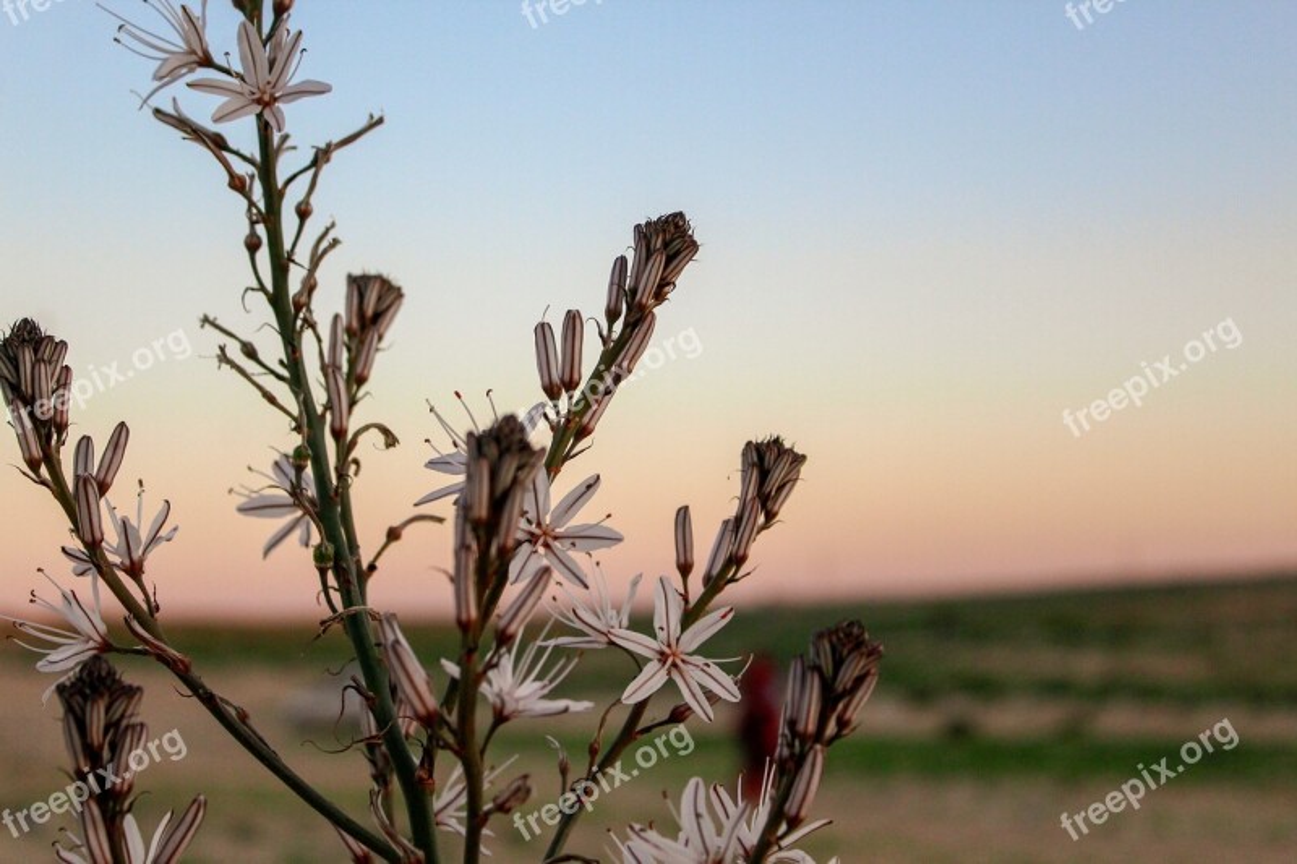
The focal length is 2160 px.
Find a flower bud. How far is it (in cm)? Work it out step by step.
Position in the image: (407, 671)
Opposite edges: (383, 616), (432, 723)
Apparent span = √((432 − 383)² + (723 − 616)²) = 118 px
Physical span ≈ 2.4 cm
Depth = focal length × physical span / apparent span = 2160 × 2.4 / 118 = 43.9 cm
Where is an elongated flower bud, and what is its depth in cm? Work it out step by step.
Position in the image: (464, 573)
Opposite edges: (461, 503), (466, 631)
Apparent span = √((466 − 461)² + (631 − 503)²) = 128 px
Physical span ≈ 2.5 cm
Depth = focal length × physical span / apparent span = 2160 × 2.5 / 128 = 42.2 cm
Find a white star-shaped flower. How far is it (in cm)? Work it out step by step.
Position in the image: (526, 684)
Opposite edges: (441, 663), (594, 704)
Apparent span = √((594 − 441)² + (704 − 663)²) = 158 px
Physical span ≈ 3.5 cm
Depth = focal length × physical span / apparent span = 2160 × 3.5 / 158 = 47.8 cm
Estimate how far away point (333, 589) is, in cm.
50.1
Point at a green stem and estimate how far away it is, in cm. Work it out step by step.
Position in the image: (209, 694)
Opposite edges: (44, 454), (385, 859)
Apparent span = √((385 − 44)² + (859 − 454)²) = 529 px
Physical span ≈ 12.1 cm
Depth = focal length × physical span / apparent span = 2160 × 12.1 / 529 = 49.4 cm
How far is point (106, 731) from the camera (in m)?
0.434
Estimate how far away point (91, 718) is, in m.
0.431
